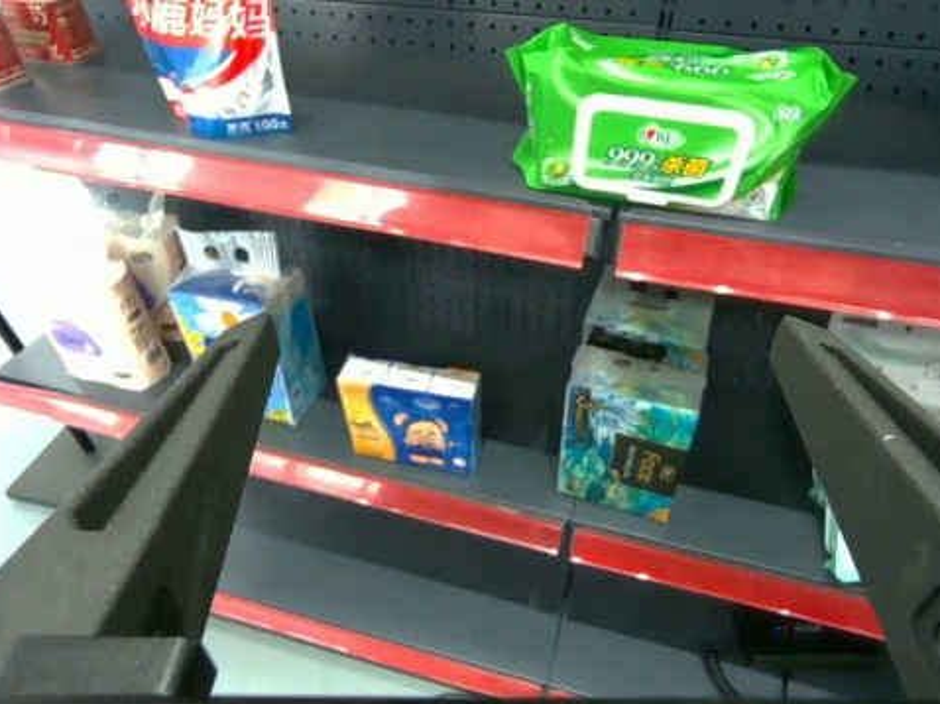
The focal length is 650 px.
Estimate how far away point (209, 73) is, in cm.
53.3
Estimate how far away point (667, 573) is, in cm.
71.3
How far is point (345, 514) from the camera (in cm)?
111.9
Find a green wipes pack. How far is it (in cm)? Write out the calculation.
Pixel: (679, 109)
Edges: (526, 108), (808, 135)
Apparent size = √((808 − 526)² + (135 − 108)²) = 283 px
Real size ≈ 18.8 cm
Distance from the camera = focal length × real size / apparent size = 650 × 18.8 / 283 = 43.2 cm
